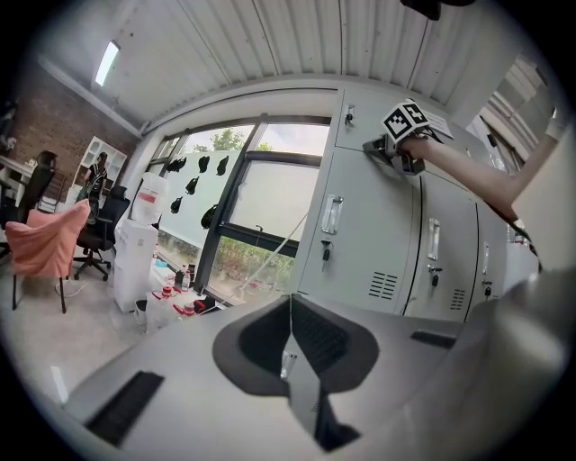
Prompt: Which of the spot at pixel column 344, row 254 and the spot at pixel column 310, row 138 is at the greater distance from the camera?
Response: the spot at pixel column 310, row 138

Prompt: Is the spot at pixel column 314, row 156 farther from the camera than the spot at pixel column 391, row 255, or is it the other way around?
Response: the spot at pixel column 314, row 156

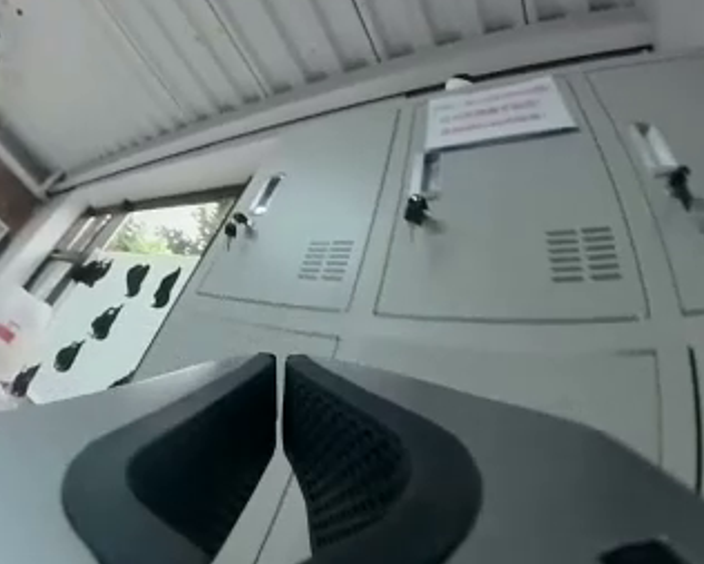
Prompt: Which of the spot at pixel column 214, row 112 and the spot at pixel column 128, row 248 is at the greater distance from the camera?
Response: the spot at pixel column 128, row 248

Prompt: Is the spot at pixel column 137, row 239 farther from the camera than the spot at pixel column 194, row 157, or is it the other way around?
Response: the spot at pixel column 137, row 239

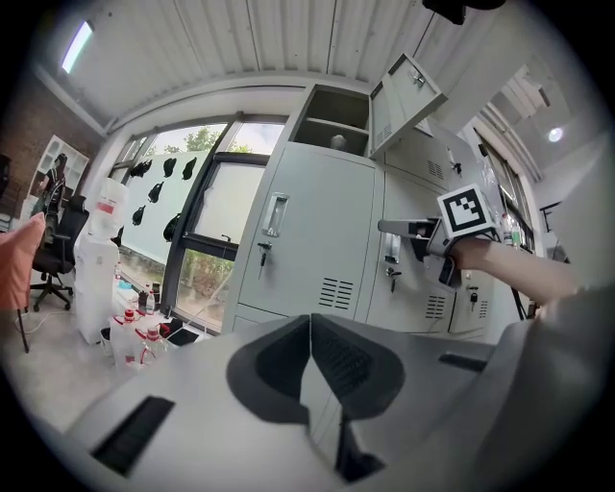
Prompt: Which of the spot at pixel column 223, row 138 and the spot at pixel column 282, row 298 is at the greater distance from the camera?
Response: the spot at pixel column 223, row 138

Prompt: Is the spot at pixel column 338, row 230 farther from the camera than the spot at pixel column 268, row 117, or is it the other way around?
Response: the spot at pixel column 268, row 117

